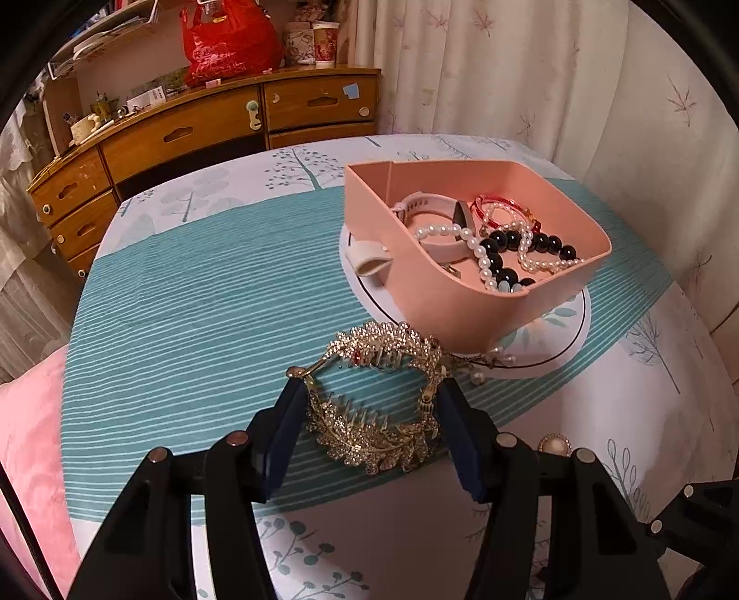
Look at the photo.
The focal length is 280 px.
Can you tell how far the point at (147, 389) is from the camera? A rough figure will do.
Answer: About 12 centimetres
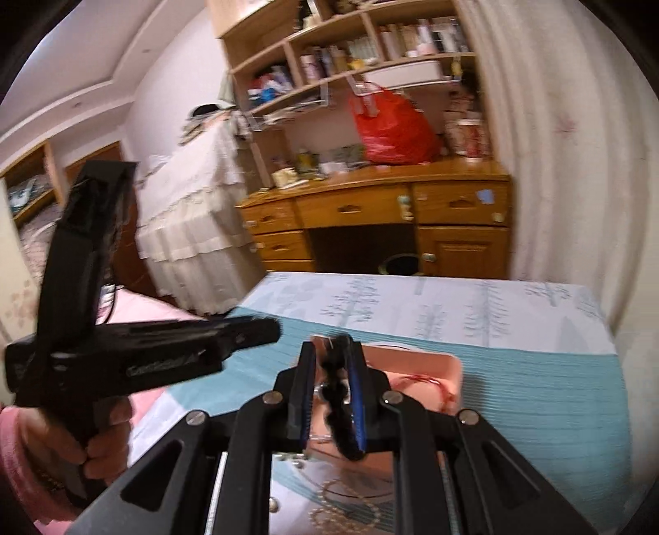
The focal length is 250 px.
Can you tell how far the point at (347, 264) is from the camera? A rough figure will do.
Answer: About 139 centimetres
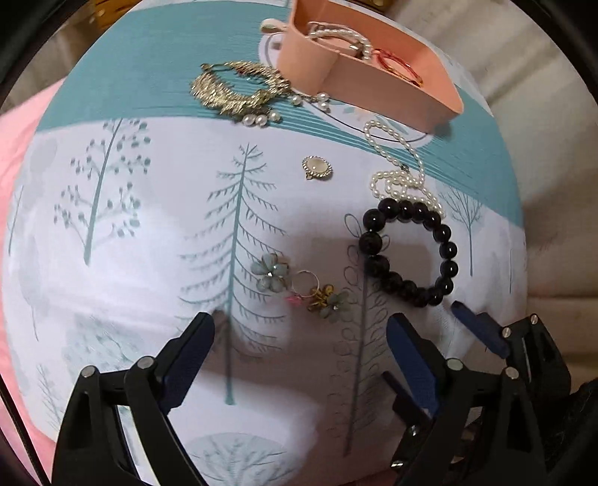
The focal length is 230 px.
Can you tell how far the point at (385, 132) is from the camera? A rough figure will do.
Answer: About 17 centimetres
